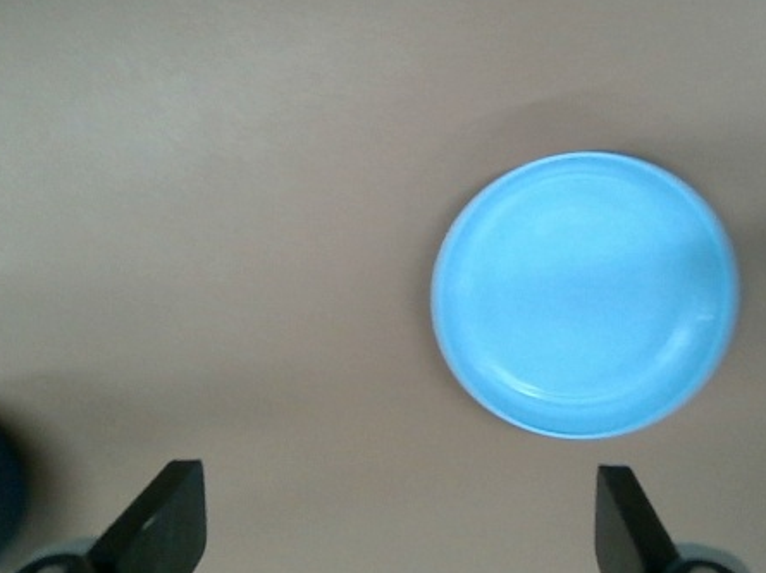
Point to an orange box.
not visible

At which pixel can you see a plate, and how far away, in cm?
column 584, row 295, 46.1 cm

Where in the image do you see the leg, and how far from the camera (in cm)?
leg not visible

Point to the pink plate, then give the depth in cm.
can't see any pink plate

